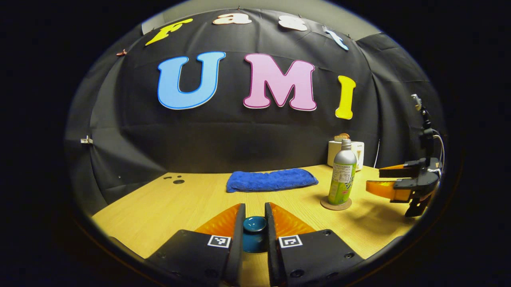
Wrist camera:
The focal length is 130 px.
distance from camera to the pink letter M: 20 inches
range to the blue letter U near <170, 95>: 17 inches
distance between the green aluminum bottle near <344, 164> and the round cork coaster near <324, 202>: 5 inches
